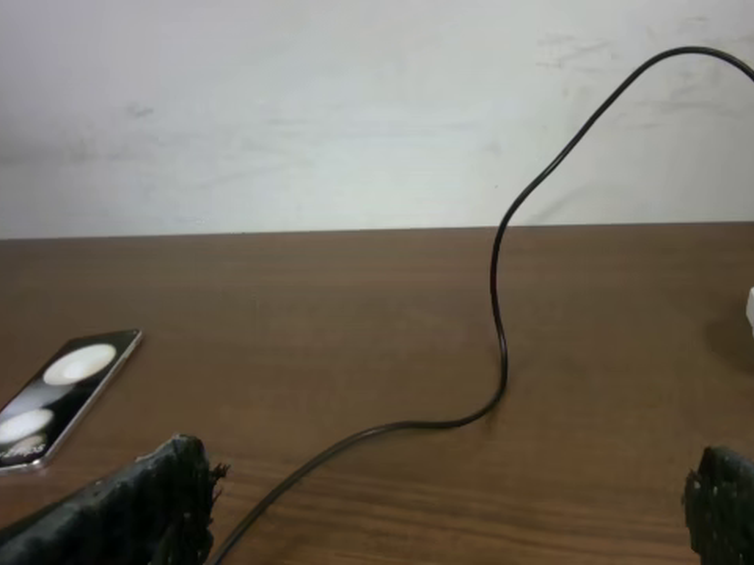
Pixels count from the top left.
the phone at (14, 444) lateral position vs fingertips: 32 cm left
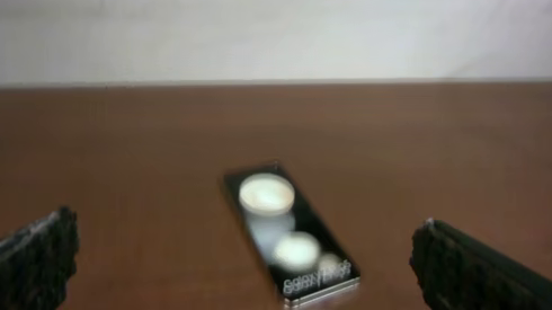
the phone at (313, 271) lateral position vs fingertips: 5 cm right
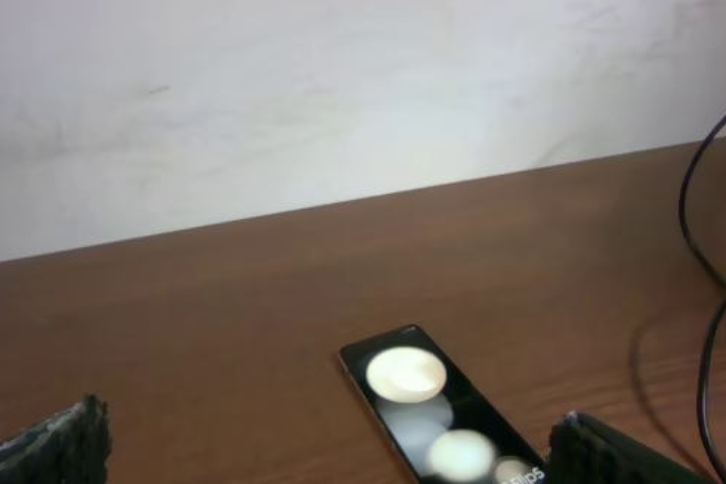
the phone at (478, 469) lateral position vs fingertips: 8 cm right
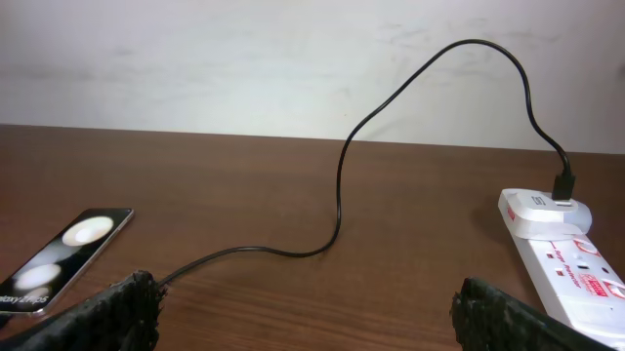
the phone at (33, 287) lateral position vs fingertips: 28 cm left
